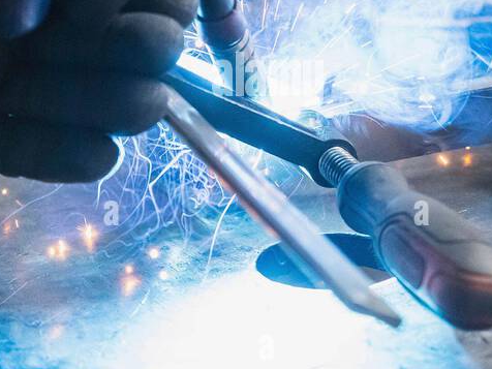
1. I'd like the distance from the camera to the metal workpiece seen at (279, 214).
82 centimetres.
